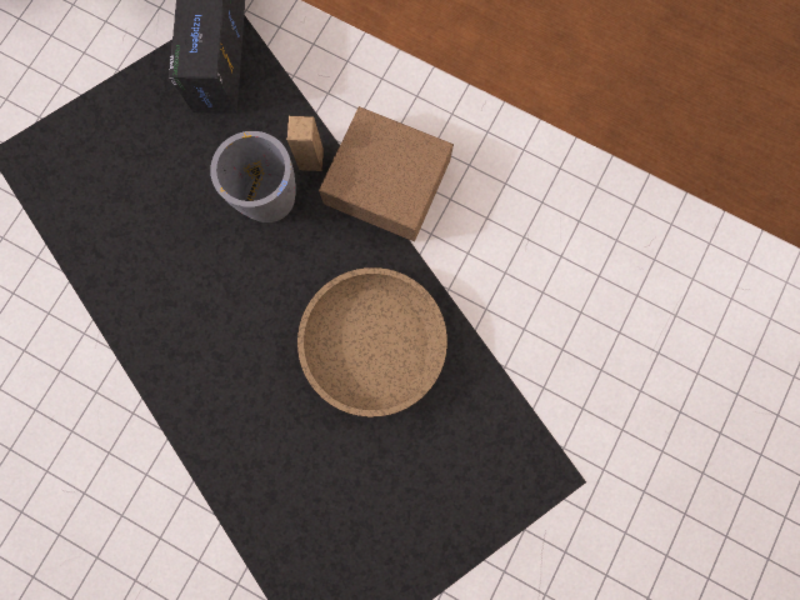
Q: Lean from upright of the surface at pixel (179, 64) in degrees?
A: 90°
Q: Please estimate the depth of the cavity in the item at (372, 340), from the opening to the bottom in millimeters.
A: 15 millimetres
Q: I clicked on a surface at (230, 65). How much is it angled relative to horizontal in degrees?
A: 90°
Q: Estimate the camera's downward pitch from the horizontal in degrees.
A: 80°
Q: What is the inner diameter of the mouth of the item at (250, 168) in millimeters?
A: 44 millimetres
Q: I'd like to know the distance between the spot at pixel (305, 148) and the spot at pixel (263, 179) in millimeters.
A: 52 millimetres
